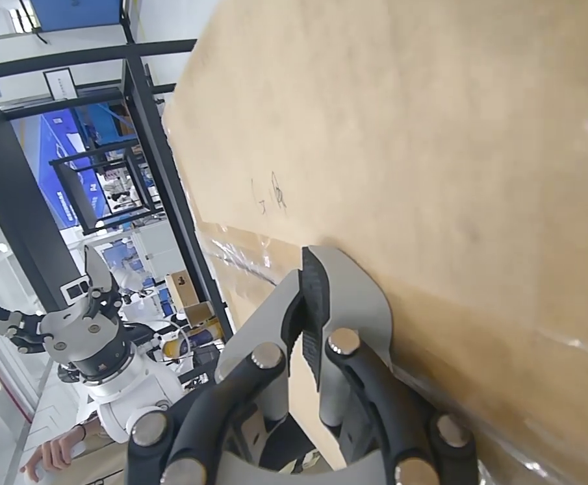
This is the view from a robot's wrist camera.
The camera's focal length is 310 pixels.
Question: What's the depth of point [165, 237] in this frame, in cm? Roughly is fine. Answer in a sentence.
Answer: From the lens, point [165, 237] is about 313 centimeters away.

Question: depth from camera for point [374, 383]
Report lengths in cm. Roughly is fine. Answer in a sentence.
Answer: Relative to the camera, point [374, 383] sits at a depth of 7 centimeters.

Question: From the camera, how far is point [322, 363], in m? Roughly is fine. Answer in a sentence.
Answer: From the viewpoint of this photo, point [322, 363] is 0.08 meters away.

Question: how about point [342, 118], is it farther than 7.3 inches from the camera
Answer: Nope

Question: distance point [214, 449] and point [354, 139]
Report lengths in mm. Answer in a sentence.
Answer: Taking depth into account, point [214, 449] and point [354, 139] are 82 millimeters apart.

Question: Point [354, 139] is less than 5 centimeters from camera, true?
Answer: Nope

